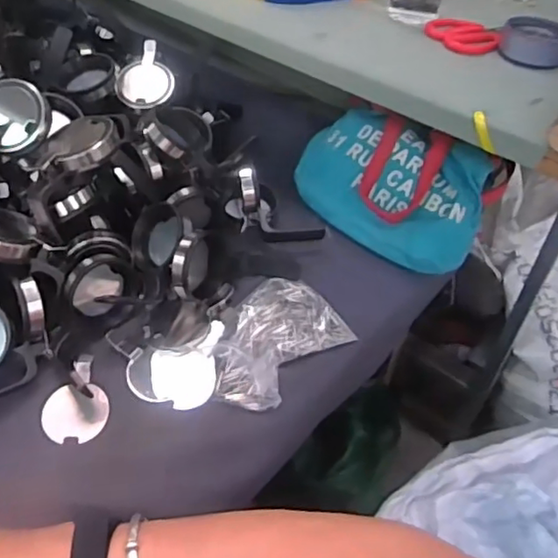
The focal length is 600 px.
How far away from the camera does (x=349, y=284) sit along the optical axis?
68.8 centimetres

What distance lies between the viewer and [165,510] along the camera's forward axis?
51.3 cm

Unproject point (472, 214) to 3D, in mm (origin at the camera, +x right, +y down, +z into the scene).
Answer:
(202, -71, 644)

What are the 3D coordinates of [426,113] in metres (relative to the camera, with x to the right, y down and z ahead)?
(0.138, -0.159, 0.566)

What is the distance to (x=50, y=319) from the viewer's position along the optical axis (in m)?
0.56

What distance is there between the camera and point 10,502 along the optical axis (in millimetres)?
477

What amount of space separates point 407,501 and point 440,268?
23.1 centimetres

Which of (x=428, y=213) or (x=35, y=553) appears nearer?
(x=35, y=553)

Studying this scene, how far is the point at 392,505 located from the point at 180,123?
0.45m

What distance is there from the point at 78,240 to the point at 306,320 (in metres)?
0.23

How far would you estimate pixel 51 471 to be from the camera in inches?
19.48

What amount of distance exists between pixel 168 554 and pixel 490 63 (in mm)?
539

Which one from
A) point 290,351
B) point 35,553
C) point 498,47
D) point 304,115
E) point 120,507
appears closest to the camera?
point 35,553

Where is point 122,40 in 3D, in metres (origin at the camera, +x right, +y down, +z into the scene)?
(-0.201, -0.305, 0.730)

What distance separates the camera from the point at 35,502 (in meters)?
0.48

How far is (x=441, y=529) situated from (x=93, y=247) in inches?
15.42

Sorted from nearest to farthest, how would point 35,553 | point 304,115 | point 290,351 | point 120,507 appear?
1. point 35,553
2. point 120,507
3. point 290,351
4. point 304,115

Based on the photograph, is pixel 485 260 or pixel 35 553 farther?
pixel 485 260

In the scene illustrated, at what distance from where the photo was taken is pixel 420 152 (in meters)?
0.67

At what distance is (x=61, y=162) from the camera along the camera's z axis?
1.740ft

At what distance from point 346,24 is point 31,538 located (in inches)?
22.78

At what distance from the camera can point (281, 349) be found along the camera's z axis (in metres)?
0.57

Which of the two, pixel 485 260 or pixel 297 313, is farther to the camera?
pixel 485 260
